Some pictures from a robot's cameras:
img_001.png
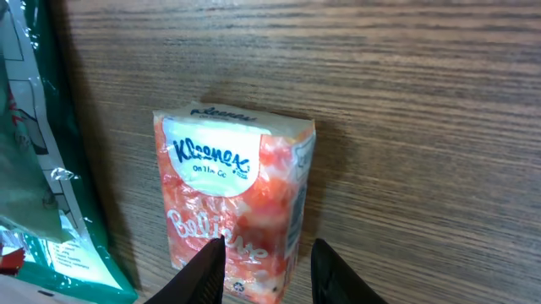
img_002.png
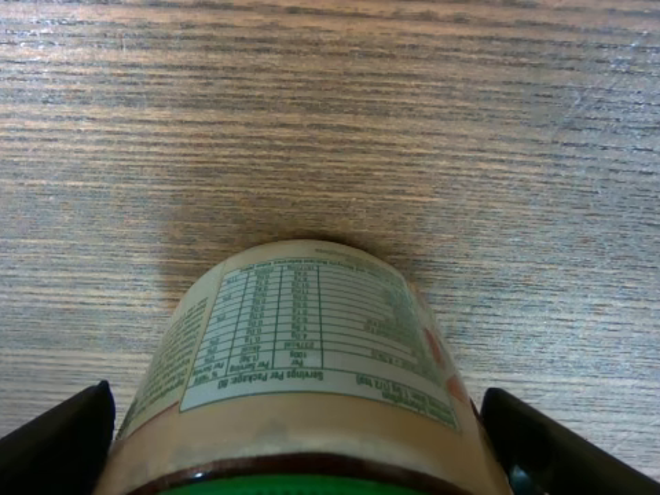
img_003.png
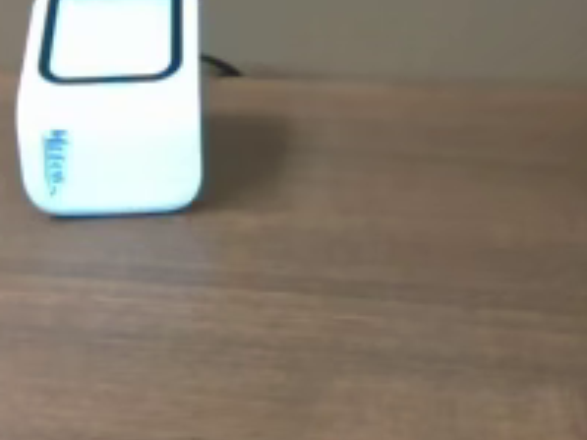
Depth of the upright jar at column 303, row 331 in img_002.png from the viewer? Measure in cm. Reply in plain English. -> Depth: 7.1 cm.
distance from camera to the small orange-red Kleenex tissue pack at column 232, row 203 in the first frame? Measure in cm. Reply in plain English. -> The camera is 9.5 cm from the small orange-red Kleenex tissue pack at column 232, row 203 in the first frame.
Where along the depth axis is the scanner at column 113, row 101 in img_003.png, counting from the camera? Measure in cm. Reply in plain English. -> Estimated at 46.3 cm.
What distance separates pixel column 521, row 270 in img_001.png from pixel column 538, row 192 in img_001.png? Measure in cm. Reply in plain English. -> Approximately 2.9 cm.
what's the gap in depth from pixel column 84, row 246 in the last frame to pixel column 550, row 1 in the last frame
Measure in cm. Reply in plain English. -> Estimated 12.9 cm.
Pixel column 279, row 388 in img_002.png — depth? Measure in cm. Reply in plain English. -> The camera is 6.0 cm from pixel column 279, row 388 in img_002.png.
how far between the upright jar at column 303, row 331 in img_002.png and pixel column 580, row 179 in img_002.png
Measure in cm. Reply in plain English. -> ~7.1 cm
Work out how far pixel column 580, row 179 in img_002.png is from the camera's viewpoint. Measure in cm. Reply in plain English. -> Depth: 10.0 cm.
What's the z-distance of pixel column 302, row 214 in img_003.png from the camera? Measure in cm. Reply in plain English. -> Around 48.3 cm.
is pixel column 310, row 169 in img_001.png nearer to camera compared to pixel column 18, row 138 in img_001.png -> yes
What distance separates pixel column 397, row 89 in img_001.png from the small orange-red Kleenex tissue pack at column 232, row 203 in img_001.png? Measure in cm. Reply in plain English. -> My estimate is 6.6 cm.
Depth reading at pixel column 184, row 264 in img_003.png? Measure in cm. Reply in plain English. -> That's 44.5 cm.
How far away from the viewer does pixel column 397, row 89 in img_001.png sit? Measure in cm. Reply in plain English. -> Around 8.7 cm.
